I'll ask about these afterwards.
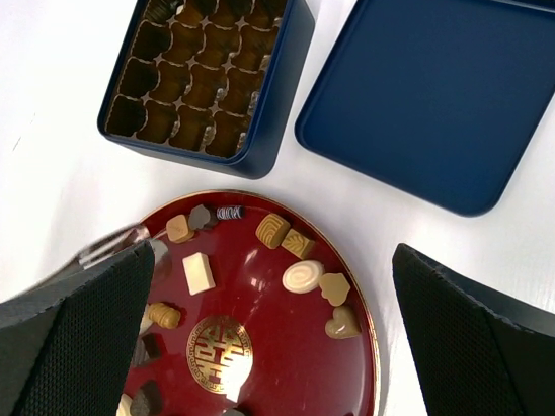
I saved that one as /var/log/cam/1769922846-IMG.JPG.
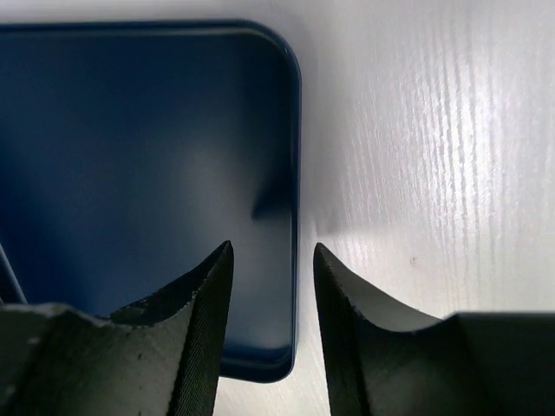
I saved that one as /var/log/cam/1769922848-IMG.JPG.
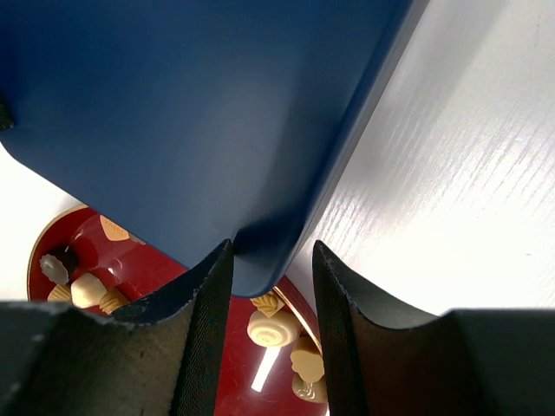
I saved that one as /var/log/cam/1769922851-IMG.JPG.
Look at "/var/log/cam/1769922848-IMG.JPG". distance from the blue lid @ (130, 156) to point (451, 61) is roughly 0.143 metres
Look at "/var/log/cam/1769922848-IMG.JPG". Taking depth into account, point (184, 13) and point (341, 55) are 0.063 metres apart.
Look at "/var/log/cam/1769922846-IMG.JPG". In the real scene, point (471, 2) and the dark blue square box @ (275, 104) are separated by 0.194 metres, point to point.
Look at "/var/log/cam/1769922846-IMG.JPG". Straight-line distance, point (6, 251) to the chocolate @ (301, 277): 0.413 metres.
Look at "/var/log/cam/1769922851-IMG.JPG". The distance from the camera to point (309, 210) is 0.137 metres.
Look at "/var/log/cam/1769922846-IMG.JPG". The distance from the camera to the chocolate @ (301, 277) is 0.338 metres.
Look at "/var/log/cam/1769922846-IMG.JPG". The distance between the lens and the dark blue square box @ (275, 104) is 0.358 metres.
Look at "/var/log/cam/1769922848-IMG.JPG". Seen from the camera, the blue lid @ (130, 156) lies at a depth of 0.164 metres.
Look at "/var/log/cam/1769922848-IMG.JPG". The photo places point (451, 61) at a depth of 0.120 metres.
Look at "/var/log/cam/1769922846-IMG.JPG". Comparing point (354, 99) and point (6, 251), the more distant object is point (6, 251).
